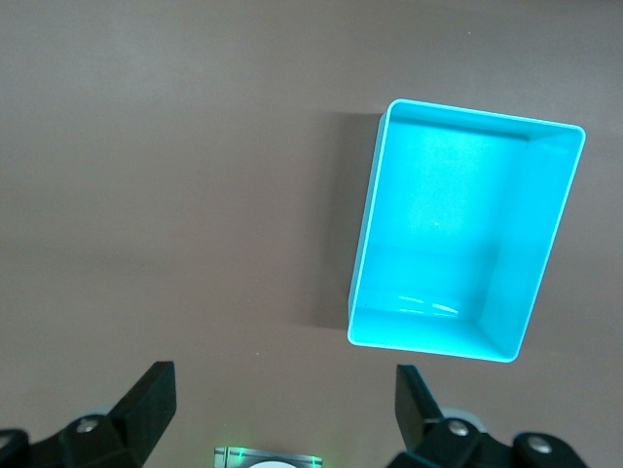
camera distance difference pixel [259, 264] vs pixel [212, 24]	8.5 cm.
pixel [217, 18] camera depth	50.0 cm.
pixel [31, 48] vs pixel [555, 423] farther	Pixel [555, 423].
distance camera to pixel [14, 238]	57.2 cm.
